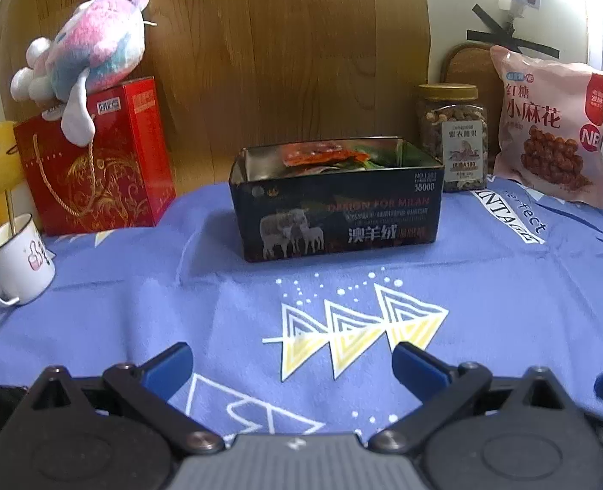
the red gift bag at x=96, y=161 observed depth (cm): 33.9
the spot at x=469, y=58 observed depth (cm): 40.0
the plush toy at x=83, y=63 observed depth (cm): 25.0
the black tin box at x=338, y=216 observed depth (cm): 29.3
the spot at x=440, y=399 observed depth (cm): 7.1
